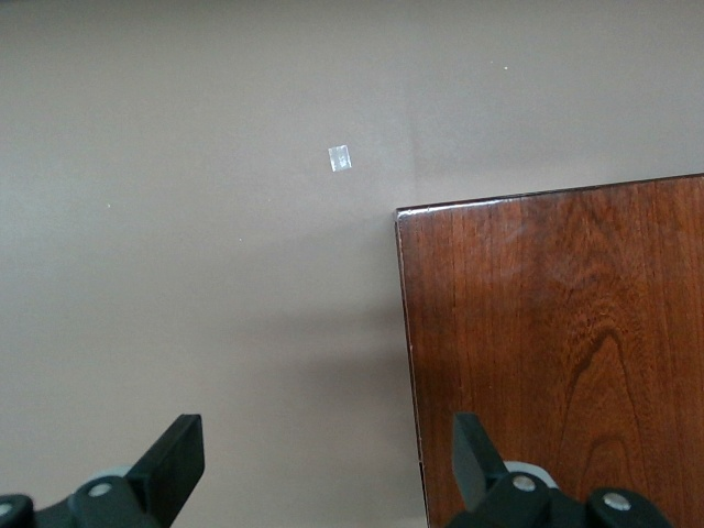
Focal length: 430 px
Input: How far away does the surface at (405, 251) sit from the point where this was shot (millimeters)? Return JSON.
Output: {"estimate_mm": 336}
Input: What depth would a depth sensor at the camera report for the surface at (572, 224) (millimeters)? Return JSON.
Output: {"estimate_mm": 327}
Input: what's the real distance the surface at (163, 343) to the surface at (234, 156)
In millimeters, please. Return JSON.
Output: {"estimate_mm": 267}
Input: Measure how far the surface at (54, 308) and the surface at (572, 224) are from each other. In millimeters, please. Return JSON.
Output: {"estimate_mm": 635}
